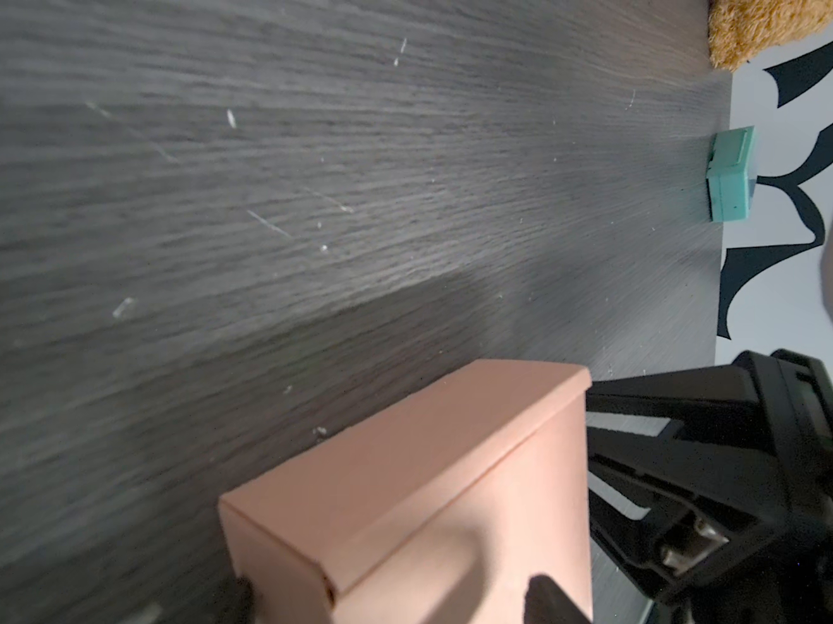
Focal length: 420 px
From the tips of the fingers, how far is it to the half-formed peach corrugated-cardboard box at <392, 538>? No need to be exact. Approximately 1 inch.
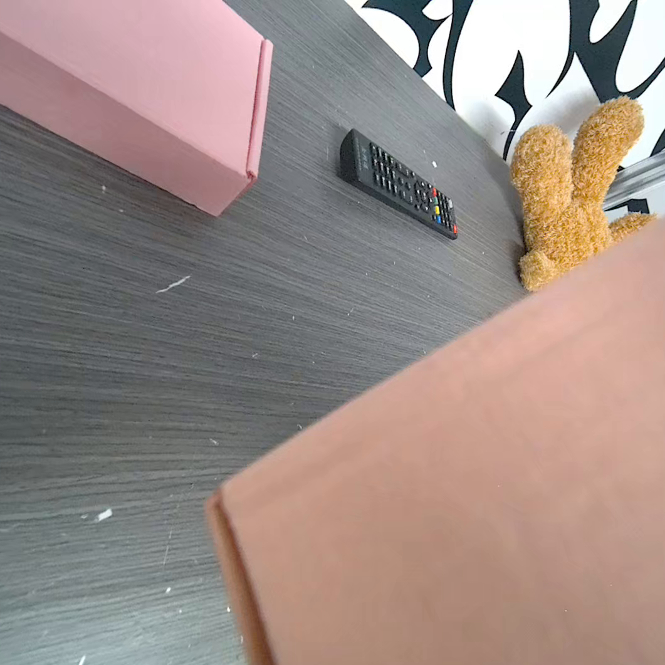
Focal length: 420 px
From the tips of the fingers, how far is it to the pink box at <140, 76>? No need to be exact. Approximately 9 inches.
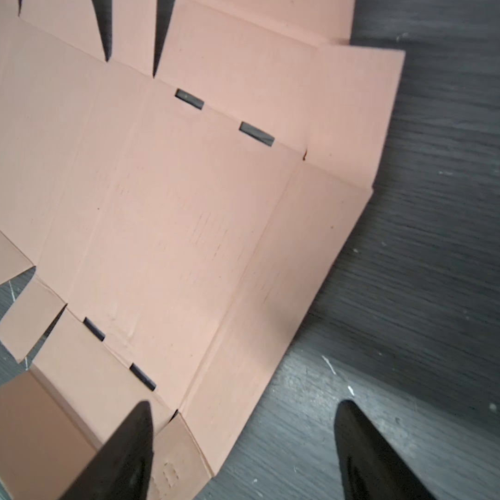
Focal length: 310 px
From the tips of the fingers, how far is it to the cardboard at <175, 188>? No need to be exact. Approximately 5 inches.
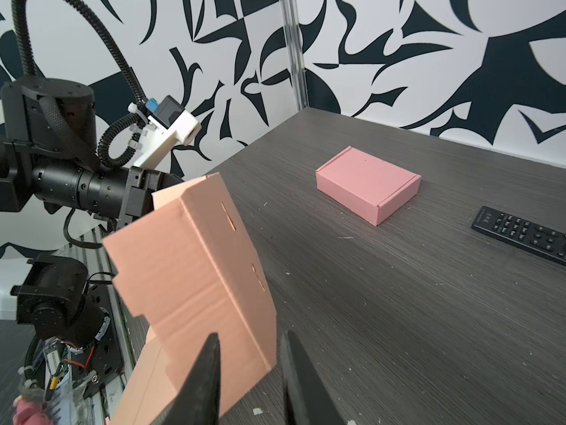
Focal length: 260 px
From the tips of the fingers, how far is it to the paper box at <367, 183>? No need to be exact. Approximately 17 inches.
